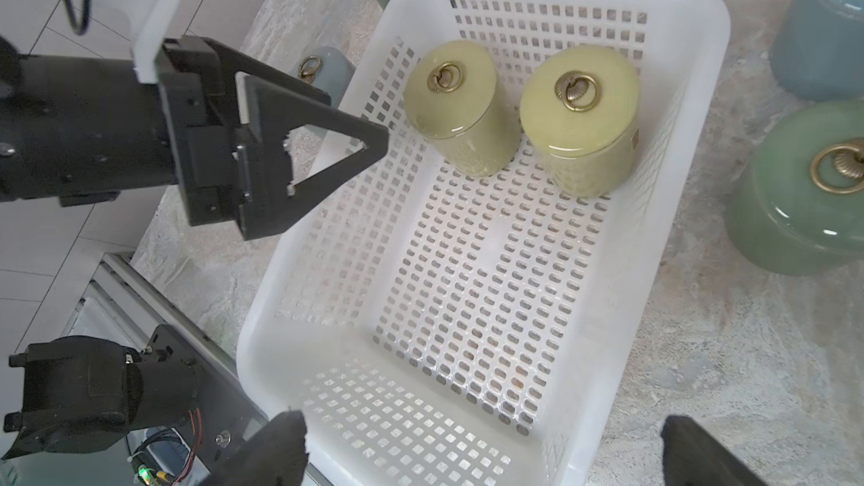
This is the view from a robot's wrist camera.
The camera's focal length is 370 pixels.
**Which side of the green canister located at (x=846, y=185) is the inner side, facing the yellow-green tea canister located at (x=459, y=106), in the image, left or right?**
left

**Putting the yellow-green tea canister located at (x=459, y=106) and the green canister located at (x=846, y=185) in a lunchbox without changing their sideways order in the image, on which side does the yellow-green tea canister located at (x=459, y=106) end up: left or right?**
left

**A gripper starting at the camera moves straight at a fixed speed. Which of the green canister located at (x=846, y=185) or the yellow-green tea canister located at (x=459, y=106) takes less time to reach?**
the green canister

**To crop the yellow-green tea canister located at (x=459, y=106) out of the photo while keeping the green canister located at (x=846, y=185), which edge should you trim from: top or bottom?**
top

